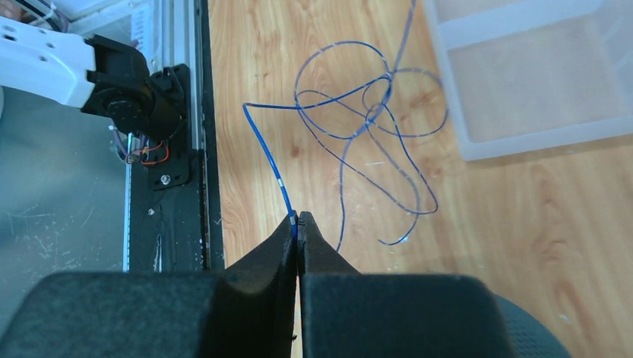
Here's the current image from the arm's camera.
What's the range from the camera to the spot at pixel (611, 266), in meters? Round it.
0.30
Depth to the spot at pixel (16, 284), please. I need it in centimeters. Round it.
50
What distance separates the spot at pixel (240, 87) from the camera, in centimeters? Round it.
48
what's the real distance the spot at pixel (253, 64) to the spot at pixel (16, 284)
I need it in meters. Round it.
0.51
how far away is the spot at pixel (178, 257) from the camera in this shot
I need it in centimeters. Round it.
43
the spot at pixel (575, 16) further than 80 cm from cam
nope
